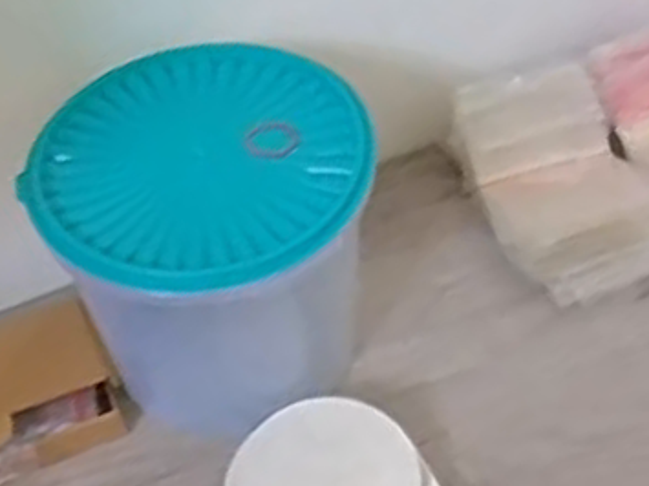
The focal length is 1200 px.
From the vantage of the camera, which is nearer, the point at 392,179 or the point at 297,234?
the point at 297,234

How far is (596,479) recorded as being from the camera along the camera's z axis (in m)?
0.783

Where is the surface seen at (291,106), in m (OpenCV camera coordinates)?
(-0.021, -0.085, 0.750)

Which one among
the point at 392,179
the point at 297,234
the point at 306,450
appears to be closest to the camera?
the point at 297,234

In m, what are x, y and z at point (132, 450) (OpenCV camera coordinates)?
(-0.128, 0.139, 0.797)

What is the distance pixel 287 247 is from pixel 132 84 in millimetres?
178

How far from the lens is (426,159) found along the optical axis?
0.969 meters

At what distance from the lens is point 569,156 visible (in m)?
0.933

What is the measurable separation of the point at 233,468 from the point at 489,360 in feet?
0.644

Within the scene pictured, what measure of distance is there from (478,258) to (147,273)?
0.295 metres

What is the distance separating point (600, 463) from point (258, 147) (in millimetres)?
303

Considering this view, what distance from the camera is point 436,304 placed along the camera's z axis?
0.863m

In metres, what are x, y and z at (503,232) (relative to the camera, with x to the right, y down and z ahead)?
(0.127, -0.007, 0.861)

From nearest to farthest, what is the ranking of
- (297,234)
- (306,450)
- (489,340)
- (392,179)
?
(297,234)
(306,450)
(489,340)
(392,179)

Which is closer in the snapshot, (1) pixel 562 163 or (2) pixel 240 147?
(2) pixel 240 147

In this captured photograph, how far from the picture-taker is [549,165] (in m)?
0.928

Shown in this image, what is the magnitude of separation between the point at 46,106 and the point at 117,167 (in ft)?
0.291

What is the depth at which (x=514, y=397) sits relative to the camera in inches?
32.34

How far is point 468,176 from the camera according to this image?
923 mm

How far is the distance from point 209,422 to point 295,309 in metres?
0.097

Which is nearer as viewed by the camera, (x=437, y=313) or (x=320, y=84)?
(x=320, y=84)

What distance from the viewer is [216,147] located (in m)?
0.733

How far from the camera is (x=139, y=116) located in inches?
29.95
